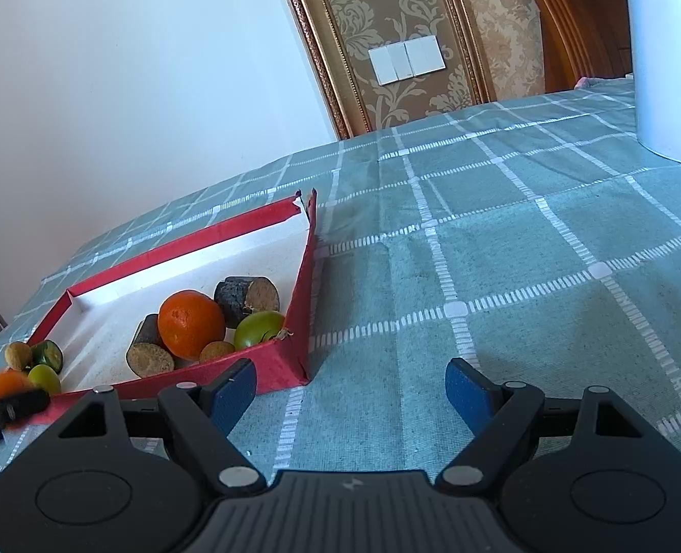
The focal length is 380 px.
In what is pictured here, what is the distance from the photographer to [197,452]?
0.205ft

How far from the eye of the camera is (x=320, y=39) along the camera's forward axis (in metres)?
0.709

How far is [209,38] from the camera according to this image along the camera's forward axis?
73.5 centimetres

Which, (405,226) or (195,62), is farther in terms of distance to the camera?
(195,62)

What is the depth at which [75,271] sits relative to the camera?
57.6 cm

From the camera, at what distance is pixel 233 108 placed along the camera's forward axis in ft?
2.712

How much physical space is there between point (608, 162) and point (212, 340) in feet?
1.197

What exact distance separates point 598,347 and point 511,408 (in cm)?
10.6

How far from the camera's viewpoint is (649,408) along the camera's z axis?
111 mm

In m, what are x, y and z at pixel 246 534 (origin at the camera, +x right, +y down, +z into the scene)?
(-0.013, 0.036, 0.043)

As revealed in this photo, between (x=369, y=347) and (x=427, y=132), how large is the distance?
416mm

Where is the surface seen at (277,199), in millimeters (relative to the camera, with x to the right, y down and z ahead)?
(-80, -97, 470)

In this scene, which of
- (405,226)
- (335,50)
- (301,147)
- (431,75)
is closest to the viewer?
(405,226)

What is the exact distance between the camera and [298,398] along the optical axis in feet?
0.613

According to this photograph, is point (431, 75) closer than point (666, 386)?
No

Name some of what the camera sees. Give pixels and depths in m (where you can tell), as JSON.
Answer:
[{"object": "box", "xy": [299, 337], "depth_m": 0.201}, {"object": "switch plate", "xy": [403, 61], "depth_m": 0.773}, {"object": "held mandarin", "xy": [7, 384]}, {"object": "teal checked cloth", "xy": [534, 260], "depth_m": 0.213}]

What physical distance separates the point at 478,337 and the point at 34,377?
33.0cm

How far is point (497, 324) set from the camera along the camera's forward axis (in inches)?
7.25
